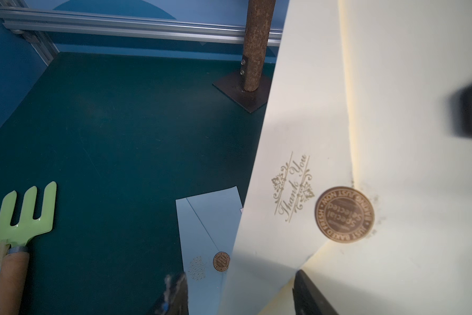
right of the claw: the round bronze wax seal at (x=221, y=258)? No
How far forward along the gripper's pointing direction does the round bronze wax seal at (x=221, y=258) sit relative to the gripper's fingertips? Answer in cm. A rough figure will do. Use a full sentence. The approach depth from the fingertips to the round bronze wax seal at (x=221, y=258) is about 12 cm.
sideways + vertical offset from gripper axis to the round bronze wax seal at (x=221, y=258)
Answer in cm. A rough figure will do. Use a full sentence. To line the gripper up with the round bronze wax seal at (x=221, y=258) in its own frame, it should move 3 cm left and 14 cm down.
